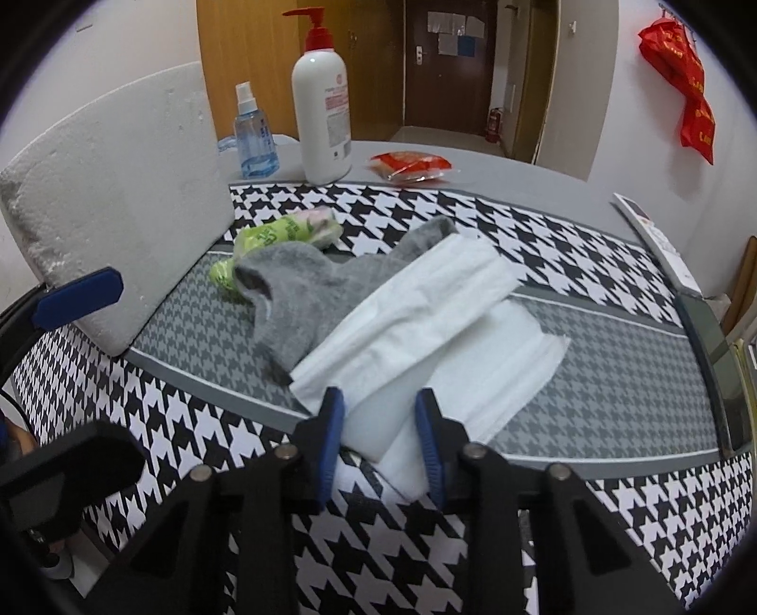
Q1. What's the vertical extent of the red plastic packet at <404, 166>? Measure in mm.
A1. Its top is 28 millimetres up.

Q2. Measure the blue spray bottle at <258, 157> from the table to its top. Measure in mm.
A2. I'd say 110 millimetres.

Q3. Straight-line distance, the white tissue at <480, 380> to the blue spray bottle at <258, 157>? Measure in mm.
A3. It's about 345 millimetres.

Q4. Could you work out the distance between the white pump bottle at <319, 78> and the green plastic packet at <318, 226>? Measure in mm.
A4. approx 157 millimetres

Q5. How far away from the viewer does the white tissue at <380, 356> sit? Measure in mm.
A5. 123 millimetres.

